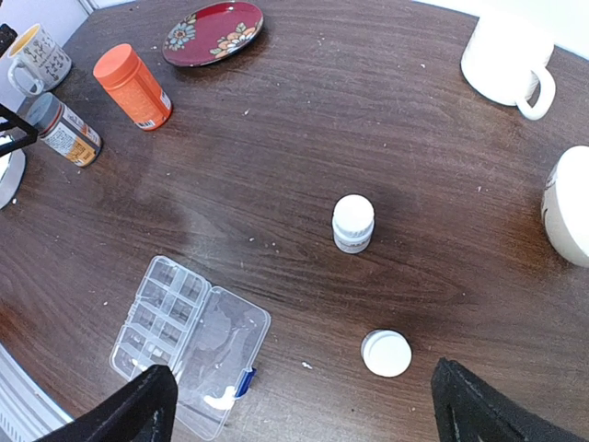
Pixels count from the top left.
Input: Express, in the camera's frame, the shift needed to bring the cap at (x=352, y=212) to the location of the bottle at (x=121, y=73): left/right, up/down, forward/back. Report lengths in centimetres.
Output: left by 22.4 / up by 14.7 / forward by 4.2
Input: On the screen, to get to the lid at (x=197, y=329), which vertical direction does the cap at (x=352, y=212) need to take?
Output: down
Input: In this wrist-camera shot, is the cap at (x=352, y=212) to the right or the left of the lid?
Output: right
